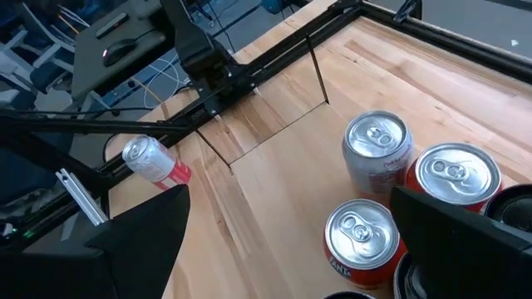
(1) Does the plain silver-topped can at 377,144 surpass 8.5 centimeters in width?
Solution: no
(2) Tell me the distance from the viewpoint to the red can at 453,171. Use centimeters.
Solution: 20.5 centimeters
(3) What depth would a depth sensor at the camera report for the plain silver-topped can at 377,144, in centimeters?
Solution: 24.5 centimeters
